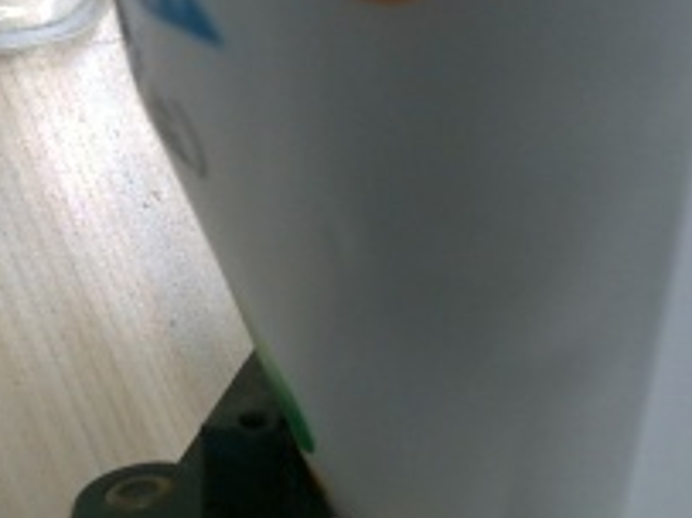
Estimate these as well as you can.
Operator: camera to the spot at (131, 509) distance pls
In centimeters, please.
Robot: 6.7
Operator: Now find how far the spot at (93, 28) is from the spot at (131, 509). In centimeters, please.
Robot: 12.8
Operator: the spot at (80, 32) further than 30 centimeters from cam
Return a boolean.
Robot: False
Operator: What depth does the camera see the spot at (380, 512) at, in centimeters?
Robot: 6.9
